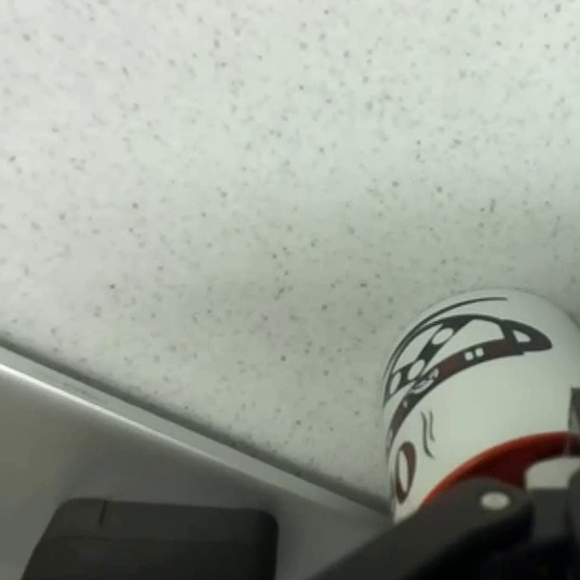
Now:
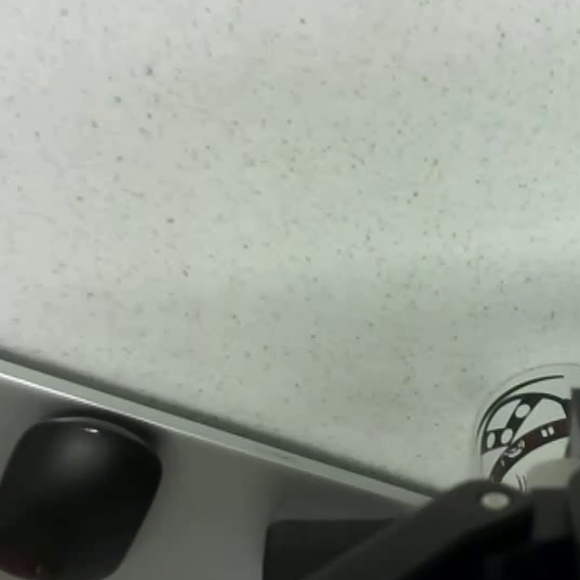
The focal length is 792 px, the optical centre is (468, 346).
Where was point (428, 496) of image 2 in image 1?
[315, 489]
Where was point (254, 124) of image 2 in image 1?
out of view
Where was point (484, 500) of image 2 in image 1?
on the gripper
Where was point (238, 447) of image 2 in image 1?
[9, 370]
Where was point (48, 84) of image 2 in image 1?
out of view
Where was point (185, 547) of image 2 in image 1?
out of view
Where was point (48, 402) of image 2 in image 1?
out of view
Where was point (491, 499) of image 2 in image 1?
on the gripper
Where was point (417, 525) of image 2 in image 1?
on the gripper
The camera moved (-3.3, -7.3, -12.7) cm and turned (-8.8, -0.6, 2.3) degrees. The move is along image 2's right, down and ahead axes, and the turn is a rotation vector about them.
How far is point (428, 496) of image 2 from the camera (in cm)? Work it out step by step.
Match in image 1: (315, 489)
Lens distortion: small
With the camera's turn undone = (315, 489) rotated by (8.8, 0.6, -2.3) degrees = (329, 371)
Parallax in y = 371 − 496 = -125 px
Pixels from centre = 371 − 346 = 25 px
Depth = (focal length × move down − pixels from centre × move ahead) / parallax = (792 × (-7.3) − 25 × (-12.7)) / (-125) = (-5781.6 − (-317.5)) / (-125) = -5464.1 / (-125) = 43.7 cm
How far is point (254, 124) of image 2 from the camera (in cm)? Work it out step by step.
Match in image 1: out of view, so can't triangulate
Depth by eye ≈ 31.1 cm
